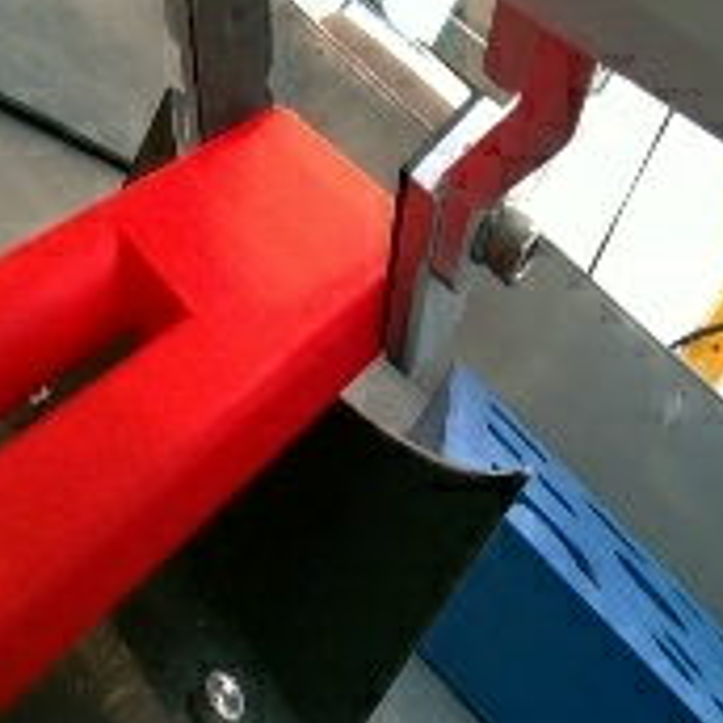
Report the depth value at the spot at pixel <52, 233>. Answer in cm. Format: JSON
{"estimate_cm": 11.6}
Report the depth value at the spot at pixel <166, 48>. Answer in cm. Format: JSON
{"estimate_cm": 45.0}
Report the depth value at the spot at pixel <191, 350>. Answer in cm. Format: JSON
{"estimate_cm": 10.7}
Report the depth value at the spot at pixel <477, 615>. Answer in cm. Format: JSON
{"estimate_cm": 23.6}
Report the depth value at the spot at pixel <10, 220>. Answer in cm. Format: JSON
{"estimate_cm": 24.2}
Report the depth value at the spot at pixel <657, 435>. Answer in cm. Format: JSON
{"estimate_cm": 53.8}
